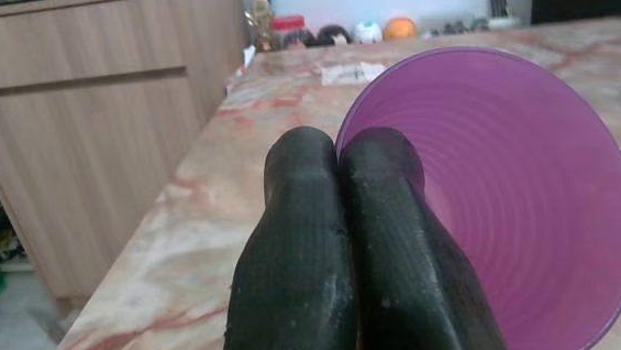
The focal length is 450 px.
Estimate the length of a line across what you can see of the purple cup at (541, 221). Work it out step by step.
Real size ≈ 7.5 cm
Edge pixels: (408, 58), (617, 315)
Apparent size = √((617 − 408)² + (315 − 58)²) = 331 px
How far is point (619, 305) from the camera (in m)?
0.097
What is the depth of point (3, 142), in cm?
101.1
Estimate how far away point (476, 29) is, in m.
1.358
